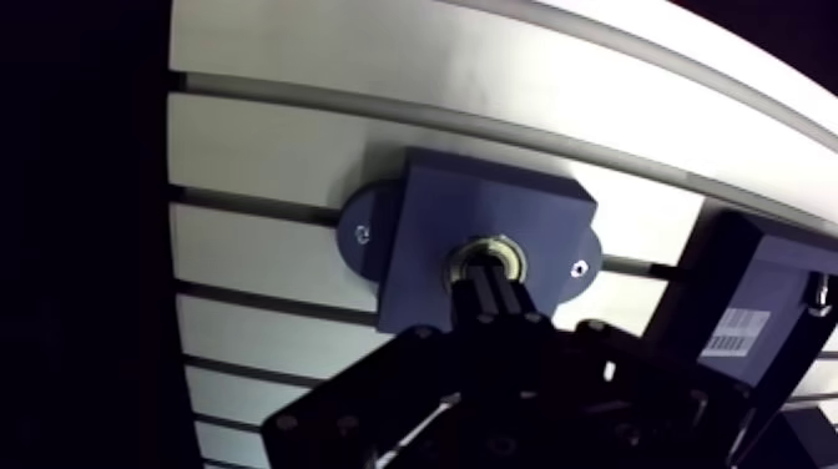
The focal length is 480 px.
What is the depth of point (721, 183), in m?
0.204
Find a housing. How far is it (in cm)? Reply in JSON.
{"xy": [430, 225], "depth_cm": 17.7}
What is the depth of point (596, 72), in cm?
17.3
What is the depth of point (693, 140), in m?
0.186
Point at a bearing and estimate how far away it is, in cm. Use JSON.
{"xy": [489, 260], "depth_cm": 17.7}
